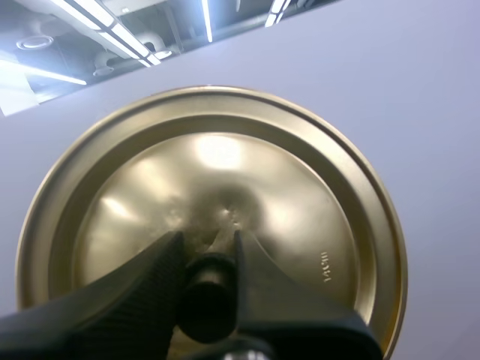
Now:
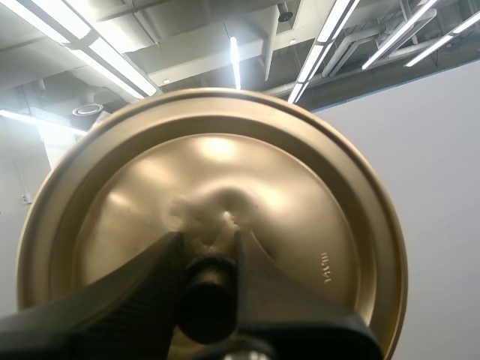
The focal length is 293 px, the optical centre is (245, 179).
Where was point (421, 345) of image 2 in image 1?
hidden
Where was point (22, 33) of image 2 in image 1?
out of view
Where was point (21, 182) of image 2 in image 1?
out of view
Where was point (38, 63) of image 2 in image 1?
out of view
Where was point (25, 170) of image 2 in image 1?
out of view
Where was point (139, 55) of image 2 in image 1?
out of view
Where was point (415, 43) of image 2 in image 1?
out of view
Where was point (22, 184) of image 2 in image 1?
out of view
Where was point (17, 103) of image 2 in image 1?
out of view
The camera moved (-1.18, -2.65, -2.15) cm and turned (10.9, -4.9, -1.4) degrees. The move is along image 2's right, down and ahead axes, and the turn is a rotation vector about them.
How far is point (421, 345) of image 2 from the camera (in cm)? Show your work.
In image 1: hidden, so can't triangulate
Estimated depth ≈ 38.8 cm
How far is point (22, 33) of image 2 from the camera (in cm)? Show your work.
In image 1: out of view, so can't triangulate
Estimated depth ≈ 178.8 cm
